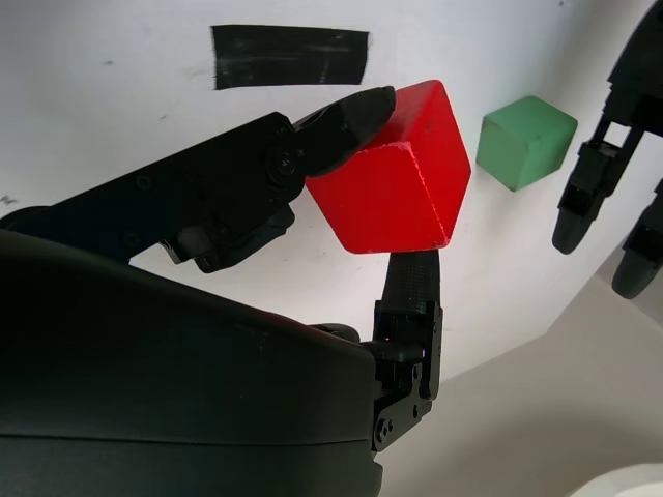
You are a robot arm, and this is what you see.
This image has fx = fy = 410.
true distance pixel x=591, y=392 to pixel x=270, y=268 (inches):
41.5
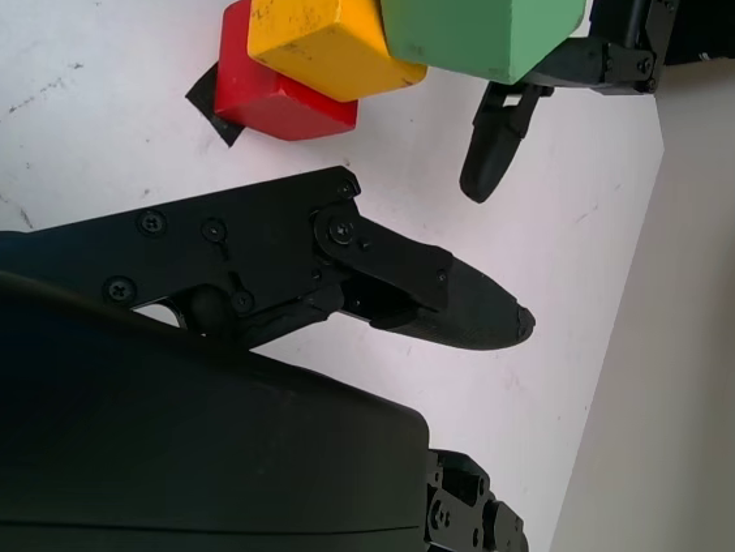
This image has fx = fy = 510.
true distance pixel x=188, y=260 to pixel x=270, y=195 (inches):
0.7
